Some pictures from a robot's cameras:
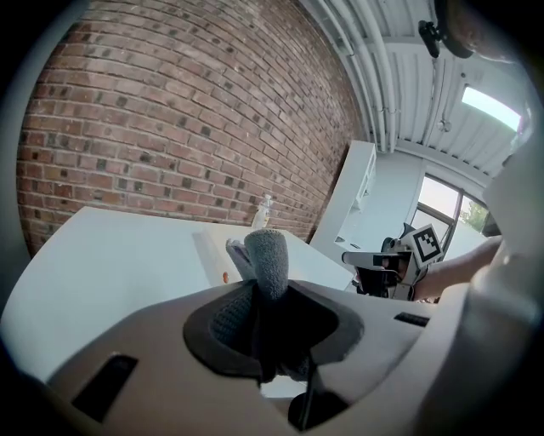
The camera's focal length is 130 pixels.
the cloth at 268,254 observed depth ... 10.1 cm.
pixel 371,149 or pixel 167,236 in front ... Pixel 167,236.
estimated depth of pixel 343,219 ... 123.4 cm.
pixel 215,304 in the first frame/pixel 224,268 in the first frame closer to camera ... Pixel 215,304 in the first frame.
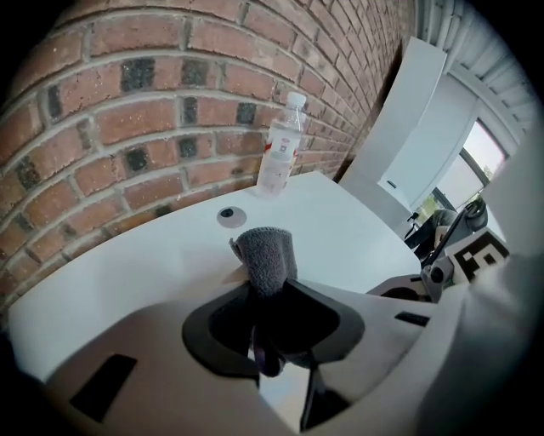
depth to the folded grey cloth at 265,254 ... 9.4 cm.
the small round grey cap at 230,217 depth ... 24.9 cm.
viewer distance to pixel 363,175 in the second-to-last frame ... 113.5 cm.
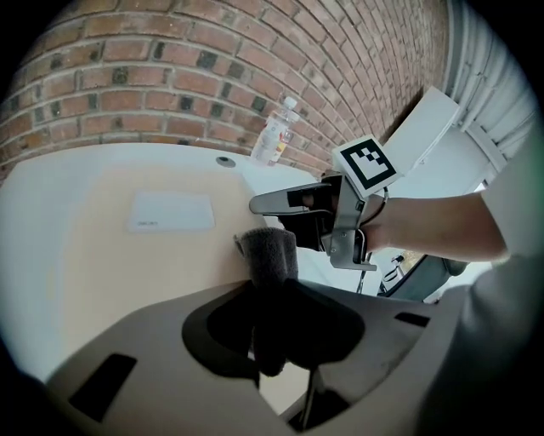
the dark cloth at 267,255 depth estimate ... 9.5 cm.
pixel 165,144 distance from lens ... 26.4 cm.
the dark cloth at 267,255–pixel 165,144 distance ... 40.3 cm.
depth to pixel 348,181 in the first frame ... 123.2 cm.
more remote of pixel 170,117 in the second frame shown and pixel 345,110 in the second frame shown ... Pixel 345,110 in the second frame shown.
